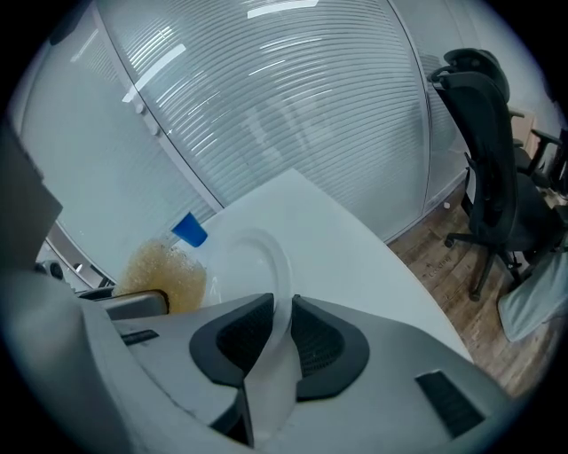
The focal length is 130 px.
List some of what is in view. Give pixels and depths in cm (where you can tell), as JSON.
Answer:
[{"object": "black office chair", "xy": [484, 152]}, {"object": "plate", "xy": [253, 267], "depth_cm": 15.1}, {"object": "loofah", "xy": [163, 274], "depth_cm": 7.8}]

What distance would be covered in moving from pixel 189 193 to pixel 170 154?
0.482 feet

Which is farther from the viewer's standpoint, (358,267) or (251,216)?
(251,216)

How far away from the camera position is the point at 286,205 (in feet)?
0.750

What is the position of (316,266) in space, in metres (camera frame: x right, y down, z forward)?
(0.030, 0.037, 0.121)

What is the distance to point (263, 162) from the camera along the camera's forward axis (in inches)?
16.27

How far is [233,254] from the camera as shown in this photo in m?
0.176

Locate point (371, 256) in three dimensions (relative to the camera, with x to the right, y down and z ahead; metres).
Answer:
(0.074, 0.026, 0.101)

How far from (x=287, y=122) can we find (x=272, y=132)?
0.057 meters

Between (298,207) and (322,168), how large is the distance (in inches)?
13.28

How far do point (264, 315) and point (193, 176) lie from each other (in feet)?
1.437

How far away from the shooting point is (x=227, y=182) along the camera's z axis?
1.391 ft

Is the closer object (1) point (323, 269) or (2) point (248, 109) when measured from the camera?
(1) point (323, 269)

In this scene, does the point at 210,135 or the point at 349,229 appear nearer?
the point at 349,229

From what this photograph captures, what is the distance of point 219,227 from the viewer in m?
0.302

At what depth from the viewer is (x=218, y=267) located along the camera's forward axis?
0.173 metres

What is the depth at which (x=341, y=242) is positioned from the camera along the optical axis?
126 millimetres

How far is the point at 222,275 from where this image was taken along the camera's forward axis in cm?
16.3
